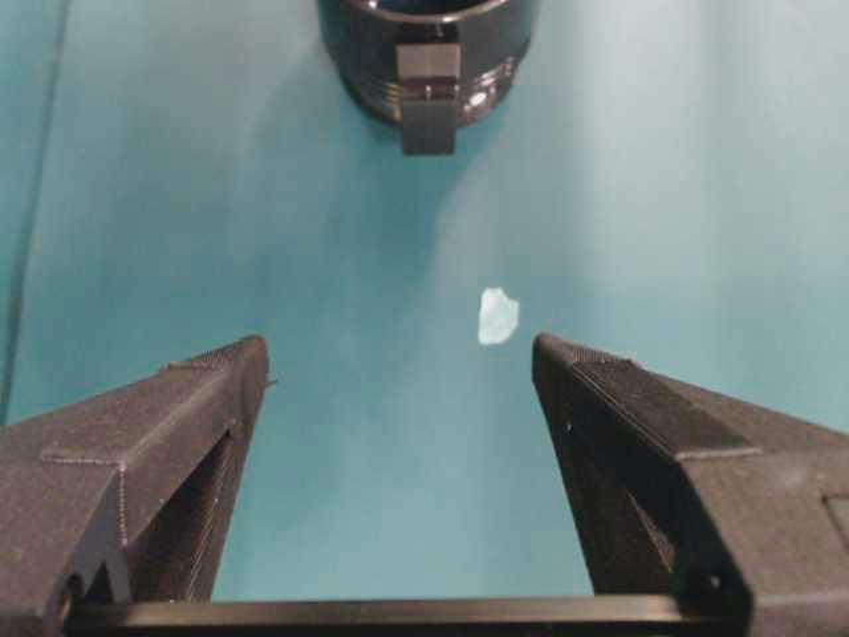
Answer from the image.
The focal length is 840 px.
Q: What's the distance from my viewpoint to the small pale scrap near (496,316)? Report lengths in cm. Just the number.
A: 26.8
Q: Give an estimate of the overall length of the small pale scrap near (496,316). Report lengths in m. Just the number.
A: 0.019
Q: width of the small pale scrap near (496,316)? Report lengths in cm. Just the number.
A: 1.3
